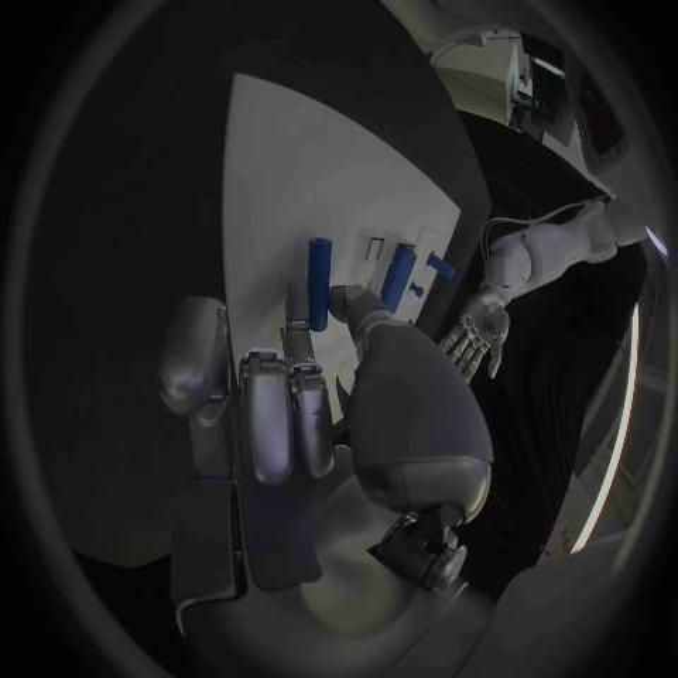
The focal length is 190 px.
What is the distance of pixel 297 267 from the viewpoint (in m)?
0.14

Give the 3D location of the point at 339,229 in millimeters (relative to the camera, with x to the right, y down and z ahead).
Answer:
(5, -72, 147)

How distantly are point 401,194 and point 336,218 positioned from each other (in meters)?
0.09

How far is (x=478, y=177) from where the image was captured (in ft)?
0.96

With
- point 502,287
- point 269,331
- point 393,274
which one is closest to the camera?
point 269,331

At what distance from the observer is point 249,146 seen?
2.96 inches

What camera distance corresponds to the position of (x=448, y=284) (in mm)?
488

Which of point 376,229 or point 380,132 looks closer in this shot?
point 380,132

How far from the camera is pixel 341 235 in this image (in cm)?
15.1

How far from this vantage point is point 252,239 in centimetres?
10.5

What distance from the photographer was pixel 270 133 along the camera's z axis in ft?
0.26

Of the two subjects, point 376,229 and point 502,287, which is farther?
point 502,287

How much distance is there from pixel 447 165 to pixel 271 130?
0.841 ft

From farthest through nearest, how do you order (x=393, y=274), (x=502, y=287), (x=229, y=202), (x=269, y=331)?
(x=502, y=287) → (x=393, y=274) → (x=269, y=331) → (x=229, y=202)

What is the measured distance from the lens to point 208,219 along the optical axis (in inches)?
3.28

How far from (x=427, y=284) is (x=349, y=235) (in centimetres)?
25.8

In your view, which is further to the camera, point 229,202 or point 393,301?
point 393,301

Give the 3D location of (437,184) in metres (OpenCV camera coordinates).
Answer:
(0.143, -0.171, 0.207)

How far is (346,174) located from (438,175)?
173 mm

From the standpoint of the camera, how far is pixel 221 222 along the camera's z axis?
8.9cm

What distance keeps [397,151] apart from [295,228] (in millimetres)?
119

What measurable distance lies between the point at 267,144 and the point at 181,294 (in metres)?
0.09

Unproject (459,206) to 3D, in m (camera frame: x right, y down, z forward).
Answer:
(0.250, -0.210, 0.295)
